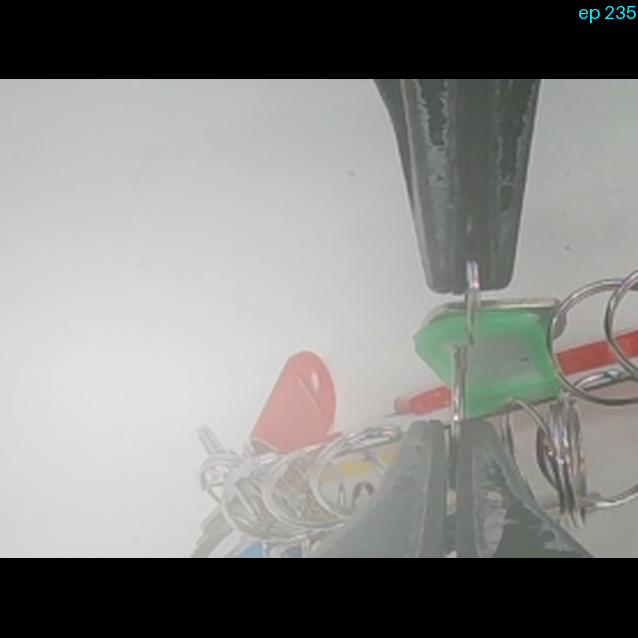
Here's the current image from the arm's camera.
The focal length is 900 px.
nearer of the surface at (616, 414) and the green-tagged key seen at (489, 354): the green-tagged key seen at (489, 354)
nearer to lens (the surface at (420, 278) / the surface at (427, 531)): the surface at (427, 531)
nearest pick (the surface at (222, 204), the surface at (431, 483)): the surface at (431, 483)
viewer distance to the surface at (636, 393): 21 cm
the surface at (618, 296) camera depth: 21 cm
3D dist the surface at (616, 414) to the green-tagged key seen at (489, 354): 8 cm
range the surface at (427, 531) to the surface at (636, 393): 13 cm
